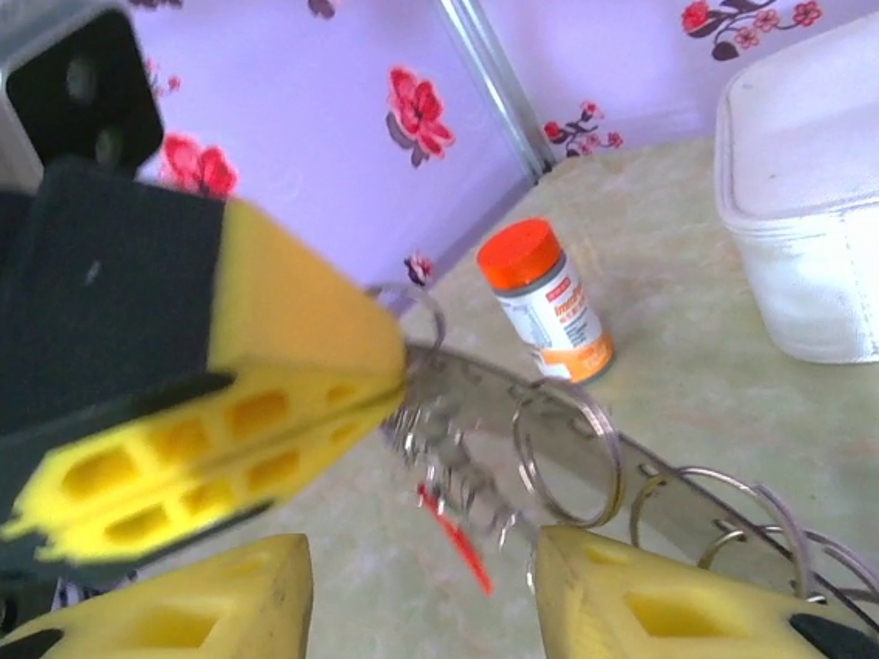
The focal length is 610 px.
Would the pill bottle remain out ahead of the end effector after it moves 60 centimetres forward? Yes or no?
no
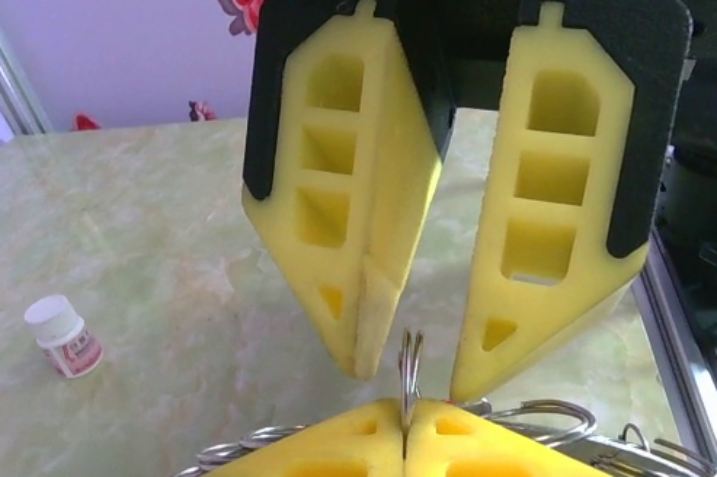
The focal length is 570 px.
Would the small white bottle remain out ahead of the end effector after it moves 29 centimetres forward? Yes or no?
no
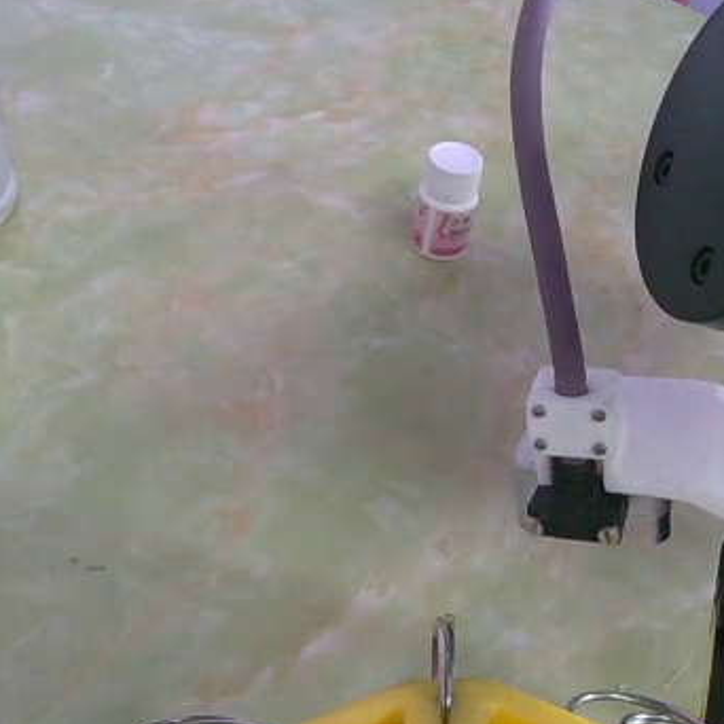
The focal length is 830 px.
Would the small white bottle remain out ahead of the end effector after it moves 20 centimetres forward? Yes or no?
yes
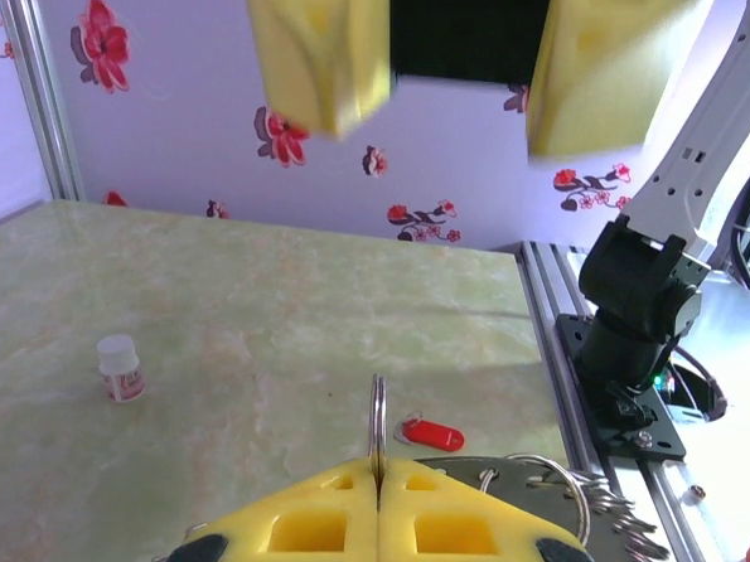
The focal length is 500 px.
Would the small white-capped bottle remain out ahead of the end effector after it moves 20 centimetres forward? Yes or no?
yes
